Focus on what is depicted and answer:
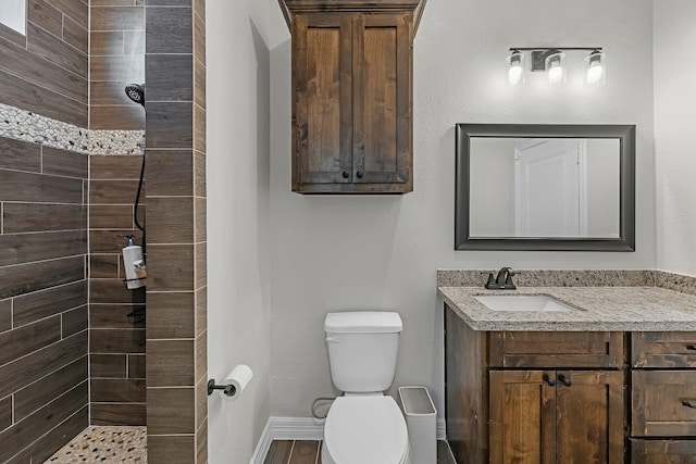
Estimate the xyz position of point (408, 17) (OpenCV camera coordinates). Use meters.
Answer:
(0.30, -1.06, 2.22)

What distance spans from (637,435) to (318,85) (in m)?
2.06

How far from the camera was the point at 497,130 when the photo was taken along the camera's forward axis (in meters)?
2.54

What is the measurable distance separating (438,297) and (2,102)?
87.9 inches

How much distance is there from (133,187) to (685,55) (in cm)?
290

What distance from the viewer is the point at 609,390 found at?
178 centimetres

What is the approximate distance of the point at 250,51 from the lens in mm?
2188

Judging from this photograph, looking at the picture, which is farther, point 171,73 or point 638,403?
point 638,403

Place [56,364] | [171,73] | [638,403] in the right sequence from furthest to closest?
[56,364]
[638,403]
[171,73]

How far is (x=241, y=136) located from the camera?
2.01m

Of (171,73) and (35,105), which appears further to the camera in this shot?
(35,105)

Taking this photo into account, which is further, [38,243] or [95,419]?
[95,419]

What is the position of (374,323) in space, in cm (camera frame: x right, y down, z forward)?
(14, 47, 233)

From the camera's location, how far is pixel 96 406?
2.35 metres

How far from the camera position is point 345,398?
7.08ft

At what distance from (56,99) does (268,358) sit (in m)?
1.68

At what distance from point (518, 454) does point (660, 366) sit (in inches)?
26.1

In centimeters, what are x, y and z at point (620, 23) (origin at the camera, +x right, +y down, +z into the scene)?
(155, -118, 256)

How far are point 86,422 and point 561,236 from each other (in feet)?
8.99

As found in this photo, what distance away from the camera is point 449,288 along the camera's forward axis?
2545mm

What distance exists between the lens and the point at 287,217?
261 centimetres

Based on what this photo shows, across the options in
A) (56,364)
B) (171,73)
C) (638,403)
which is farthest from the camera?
(56,364)

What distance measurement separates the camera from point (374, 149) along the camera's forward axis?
2254 millimetres
